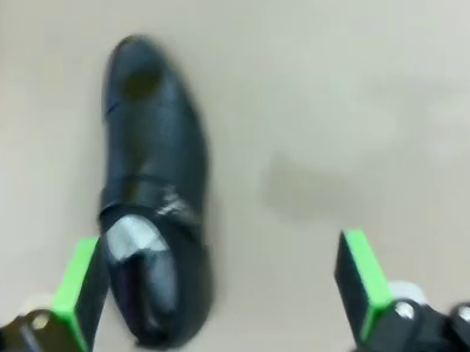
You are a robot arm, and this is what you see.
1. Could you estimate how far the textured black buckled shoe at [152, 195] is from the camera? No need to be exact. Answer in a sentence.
The textured black buckled shoe at [152, 195] appears at a camera distance of 32 centimetres.
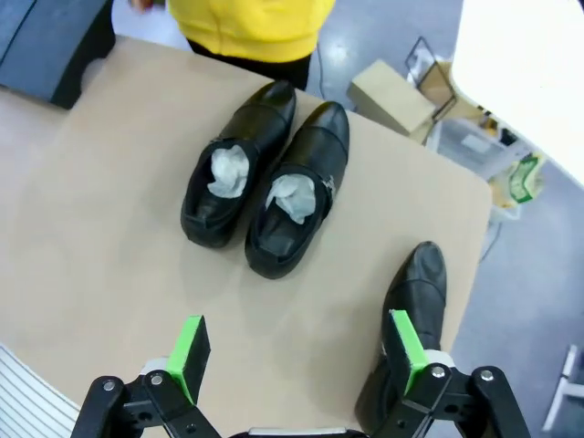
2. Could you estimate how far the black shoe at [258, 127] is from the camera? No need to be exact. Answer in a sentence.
The black shoe at [258, 127] appears at a camera distance of 41 centimetres.
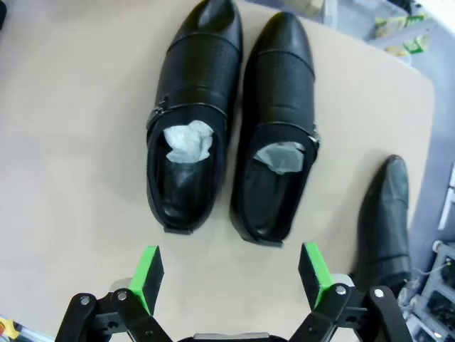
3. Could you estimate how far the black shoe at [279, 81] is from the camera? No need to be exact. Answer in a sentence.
The black shoe at [279, 81] appears at a camera distance of 25 centimetres.
